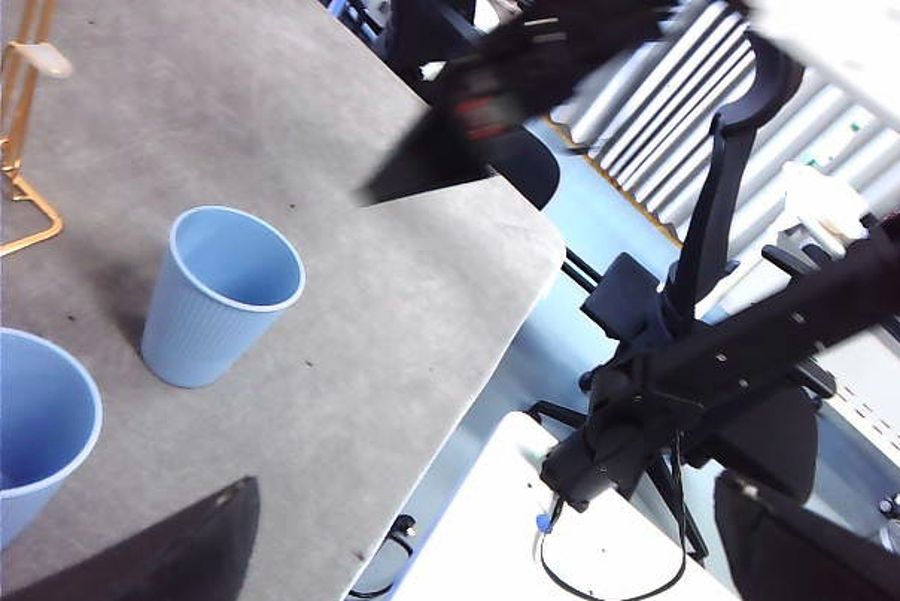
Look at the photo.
Distance from the fingertips to the light blue cup @ (233, 275): 377 mm.
